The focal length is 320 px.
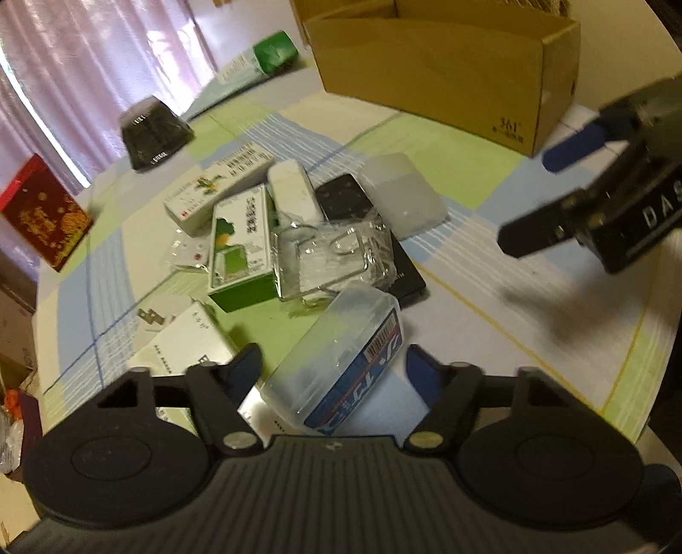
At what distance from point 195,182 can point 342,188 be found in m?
0.15

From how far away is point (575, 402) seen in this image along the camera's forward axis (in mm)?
62

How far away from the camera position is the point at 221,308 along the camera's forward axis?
25.3 centimetres

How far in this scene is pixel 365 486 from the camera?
0.156 ft

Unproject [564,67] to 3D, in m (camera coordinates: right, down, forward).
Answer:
(0.252, -0.224, 0.223)

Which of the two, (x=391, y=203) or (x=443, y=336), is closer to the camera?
(x=443, y=336)

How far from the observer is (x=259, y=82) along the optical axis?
1.823 ft

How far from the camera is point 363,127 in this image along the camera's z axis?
0.36 metres

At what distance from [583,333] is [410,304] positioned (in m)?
0.13

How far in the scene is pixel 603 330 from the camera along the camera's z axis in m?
0.16

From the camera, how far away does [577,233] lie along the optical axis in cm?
9.5

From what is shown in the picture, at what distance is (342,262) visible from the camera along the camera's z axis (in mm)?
217

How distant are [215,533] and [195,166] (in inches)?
18.13

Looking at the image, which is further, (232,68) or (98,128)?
(98,128)

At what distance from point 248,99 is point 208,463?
23.59 inches

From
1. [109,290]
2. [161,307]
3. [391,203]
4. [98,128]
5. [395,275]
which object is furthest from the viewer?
[98,128]

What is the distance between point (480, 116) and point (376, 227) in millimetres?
188

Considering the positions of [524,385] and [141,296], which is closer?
[524,385]

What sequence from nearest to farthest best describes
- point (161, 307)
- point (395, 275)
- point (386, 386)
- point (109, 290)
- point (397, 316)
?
point (397, 316) → point (386, 386) → point (395, 275) → point (161, 307) → point (109, 290)

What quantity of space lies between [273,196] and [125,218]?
0.845ft

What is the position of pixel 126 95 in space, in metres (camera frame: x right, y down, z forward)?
(-0.923, -0.783, 1.024)

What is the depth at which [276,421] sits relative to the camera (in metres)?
0.16

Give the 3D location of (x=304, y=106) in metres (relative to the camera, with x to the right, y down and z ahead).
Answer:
(-0.045, -0.251, 0.436)
